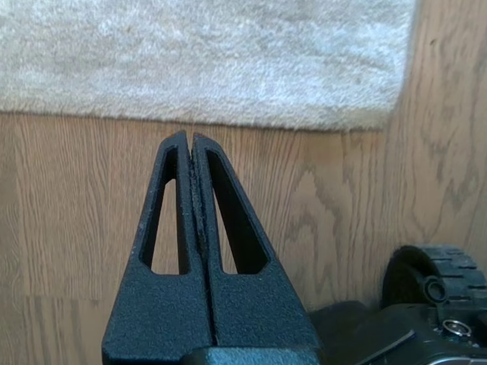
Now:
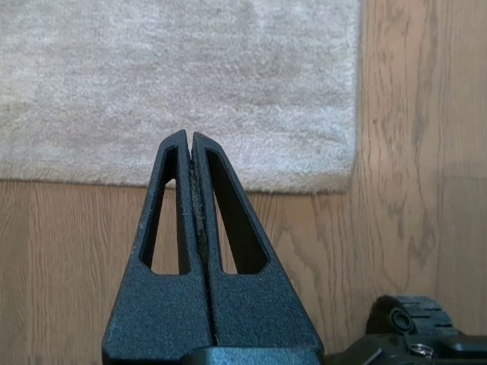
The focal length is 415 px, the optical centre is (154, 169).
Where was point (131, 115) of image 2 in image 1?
[130, 33]
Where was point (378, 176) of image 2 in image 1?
[424, 111]
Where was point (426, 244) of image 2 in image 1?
[466, 188]
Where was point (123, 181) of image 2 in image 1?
[122, 113]
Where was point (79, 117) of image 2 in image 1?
[65, 35]
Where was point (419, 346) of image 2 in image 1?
[454, 323]
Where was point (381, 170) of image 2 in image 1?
[429, 103]
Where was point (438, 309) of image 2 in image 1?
[473, 267]
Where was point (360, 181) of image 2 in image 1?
[403, 116]
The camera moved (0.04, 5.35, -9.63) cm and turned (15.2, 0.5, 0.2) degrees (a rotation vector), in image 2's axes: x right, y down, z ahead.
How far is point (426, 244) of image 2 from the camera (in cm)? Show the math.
In image 1: (466, 188)
Lens distortion: small
Corrected for the turn = (466, 188) rotated by (-15.2, -0.5, -0.2) degrees = (476, 301)
Disparity in y = 301 − 244 = 57 px
Pixels from centre = 301 − 169 = 132 px
Depth = (focal length × move down − pixels from centre × move ahead) ÷ disparity = (415 × 5.35 − 132 × (-9.63)) ÷ 57 = (2220.25 − (-1271.16)) ÷ 57 = 3491.41 ÷ 57 = 61.3 cm
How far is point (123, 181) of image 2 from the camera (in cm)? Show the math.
In image 1: (122, 113)
Lens distortion: small
Corrected for the turn = (122, 113) rotated by (-15.2, -0.5, -0.2) degrees = (118, 224)
Disparity in y = 224 − 181 = 43 px
Pixels from centre = 224 − 169 = 55 px
Depth = (focal length × move down − pixels from centre × move ahead) ÷ disparity = (415 × 5.35 − 55 × (-9.63)) ÷ 43 = (2220.25 − (-529.65)) ÷ 43 = 2749.9 ÷ 43 = 64.0 cm
